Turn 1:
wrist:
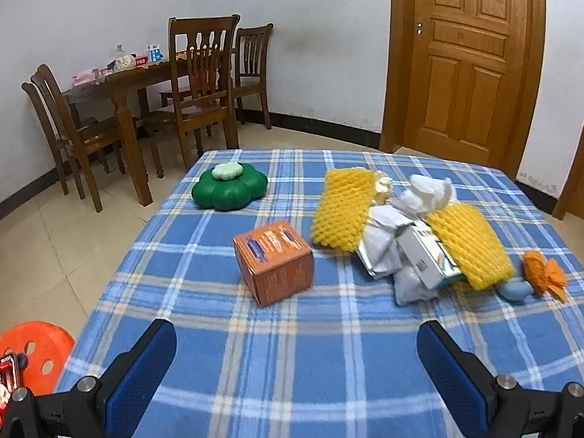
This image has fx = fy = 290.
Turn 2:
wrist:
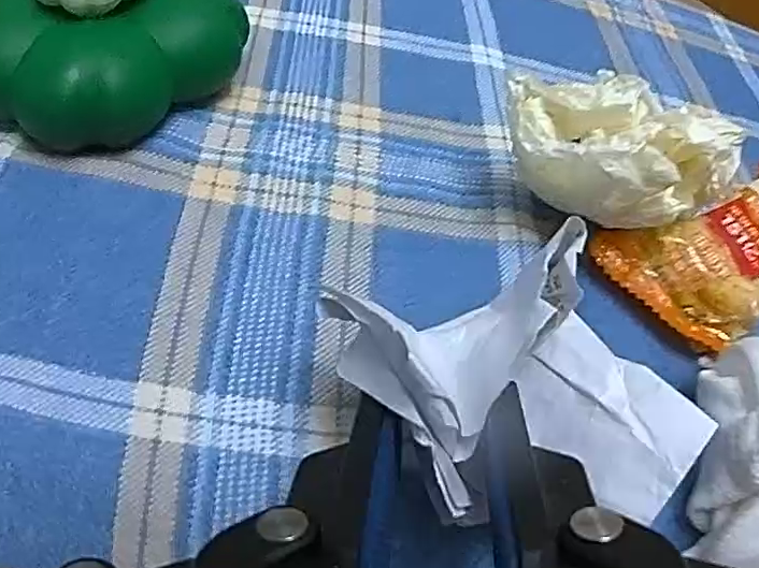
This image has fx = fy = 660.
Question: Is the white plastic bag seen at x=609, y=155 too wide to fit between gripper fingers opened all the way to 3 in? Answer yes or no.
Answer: No

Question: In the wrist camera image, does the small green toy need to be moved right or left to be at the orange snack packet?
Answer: Right

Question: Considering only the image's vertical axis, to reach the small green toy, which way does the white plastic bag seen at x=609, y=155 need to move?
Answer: Up

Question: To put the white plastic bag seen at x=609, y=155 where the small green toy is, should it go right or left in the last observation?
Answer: Left

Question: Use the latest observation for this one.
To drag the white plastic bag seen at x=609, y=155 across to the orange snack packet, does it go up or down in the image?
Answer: Down

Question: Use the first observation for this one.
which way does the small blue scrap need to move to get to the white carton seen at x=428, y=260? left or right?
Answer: Left

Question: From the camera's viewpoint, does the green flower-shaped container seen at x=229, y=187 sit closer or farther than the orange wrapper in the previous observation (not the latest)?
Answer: Farther

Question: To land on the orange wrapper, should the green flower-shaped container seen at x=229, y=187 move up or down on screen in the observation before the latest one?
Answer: Down

